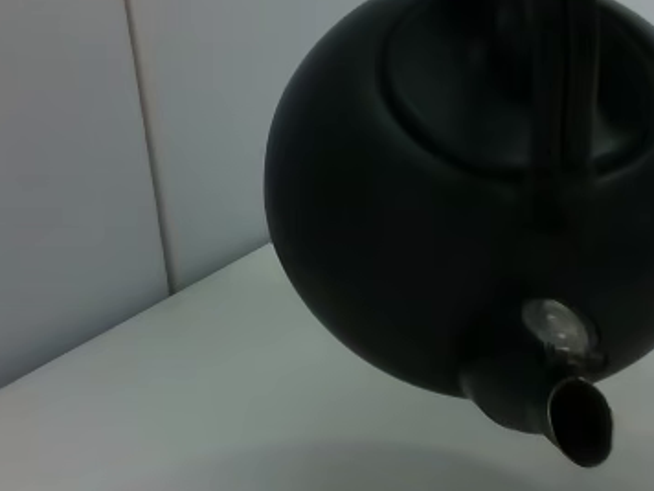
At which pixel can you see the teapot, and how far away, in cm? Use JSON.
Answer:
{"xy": [496, 205], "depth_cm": 25.0}

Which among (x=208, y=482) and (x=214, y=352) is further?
(x=214, y=352)

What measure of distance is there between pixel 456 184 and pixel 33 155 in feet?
0.893

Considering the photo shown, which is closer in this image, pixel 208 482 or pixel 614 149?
pixel 614 149

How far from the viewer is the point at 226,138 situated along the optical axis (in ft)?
1.877

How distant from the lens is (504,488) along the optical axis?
1.192 feet

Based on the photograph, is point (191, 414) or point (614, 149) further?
point (191, 414)

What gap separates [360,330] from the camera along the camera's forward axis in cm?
26.9

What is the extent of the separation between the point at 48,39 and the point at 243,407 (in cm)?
17.6

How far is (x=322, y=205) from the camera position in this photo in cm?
26.9

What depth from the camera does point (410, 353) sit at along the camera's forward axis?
263mm

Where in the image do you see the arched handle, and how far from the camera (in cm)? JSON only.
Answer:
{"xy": [561, 39], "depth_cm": 23.3}

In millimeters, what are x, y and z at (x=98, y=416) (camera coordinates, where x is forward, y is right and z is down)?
(439, -90, 68)

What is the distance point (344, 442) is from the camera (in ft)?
1.313

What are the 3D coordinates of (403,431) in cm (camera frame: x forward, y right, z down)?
(40.5, 2.8, 6.8)

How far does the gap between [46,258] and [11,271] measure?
19mm

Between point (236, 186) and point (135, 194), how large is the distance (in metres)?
0.071

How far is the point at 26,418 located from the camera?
1.453 ft

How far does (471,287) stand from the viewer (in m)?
0.251
